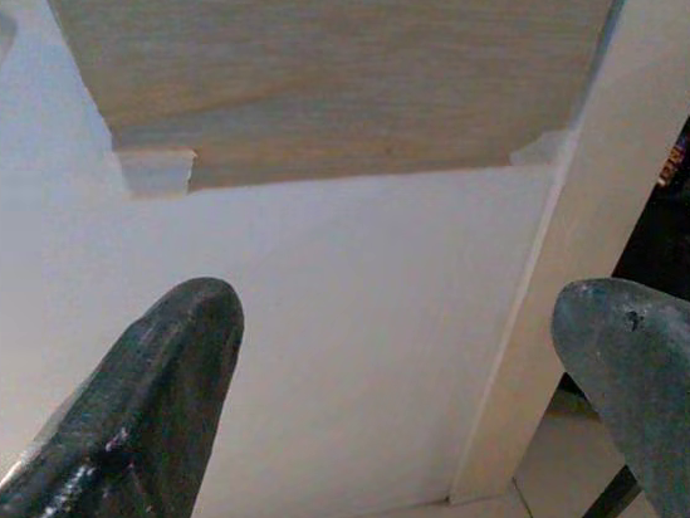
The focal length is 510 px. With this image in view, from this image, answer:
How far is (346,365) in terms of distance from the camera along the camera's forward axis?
525mm

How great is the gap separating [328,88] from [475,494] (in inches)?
25.50

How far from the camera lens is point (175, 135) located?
0.322 meters

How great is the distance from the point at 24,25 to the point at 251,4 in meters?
0.118

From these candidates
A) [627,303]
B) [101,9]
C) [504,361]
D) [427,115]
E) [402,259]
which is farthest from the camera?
[504,361]

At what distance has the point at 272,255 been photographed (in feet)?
1.327

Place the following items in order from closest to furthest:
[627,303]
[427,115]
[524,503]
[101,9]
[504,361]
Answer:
[627,303], [101,9], [427,115], [504,361], [524,503]

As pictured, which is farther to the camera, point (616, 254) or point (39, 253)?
point (616, 254)

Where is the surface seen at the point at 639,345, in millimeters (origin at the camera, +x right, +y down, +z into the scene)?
(46, 13, 77)

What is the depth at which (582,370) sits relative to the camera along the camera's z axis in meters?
0.093

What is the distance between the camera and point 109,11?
0.268m

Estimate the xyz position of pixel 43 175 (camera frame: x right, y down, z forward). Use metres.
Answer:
(-0.191, -0.053, 0.328)

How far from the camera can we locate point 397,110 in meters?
0.333

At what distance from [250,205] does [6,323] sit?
0.731 ft

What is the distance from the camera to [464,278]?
1.547ft

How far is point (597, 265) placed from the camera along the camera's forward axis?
489mm

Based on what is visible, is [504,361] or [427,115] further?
[504,361]

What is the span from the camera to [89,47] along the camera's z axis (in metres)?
0.279

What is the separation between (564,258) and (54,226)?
425 mm

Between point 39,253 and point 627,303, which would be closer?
point 627,303

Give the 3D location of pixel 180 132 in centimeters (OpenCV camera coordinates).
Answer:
(-10.3, -7.9, 32.1)

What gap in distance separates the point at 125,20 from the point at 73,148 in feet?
0.298

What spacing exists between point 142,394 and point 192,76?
0.268 meters
